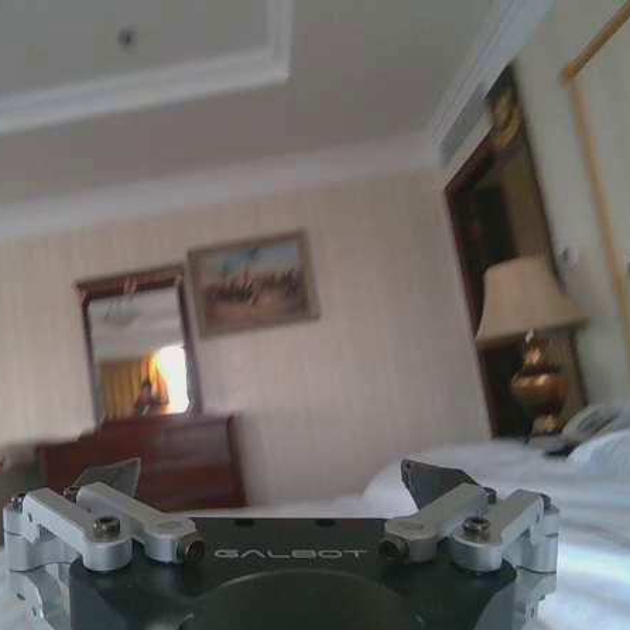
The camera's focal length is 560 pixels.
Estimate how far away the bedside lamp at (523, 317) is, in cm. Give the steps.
True size ≈ 55.5 cm
Endpoints: (493, 267), (567, 389)
Size in pixels = √((567 - 493)² + (389 - 267)²) = 143 px
Distance = focal length × true size / size in pixels = 560 × 55.5 / 143 = 217.3 cm
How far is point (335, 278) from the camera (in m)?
3.522
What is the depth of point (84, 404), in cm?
352.9
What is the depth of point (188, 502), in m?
2.997
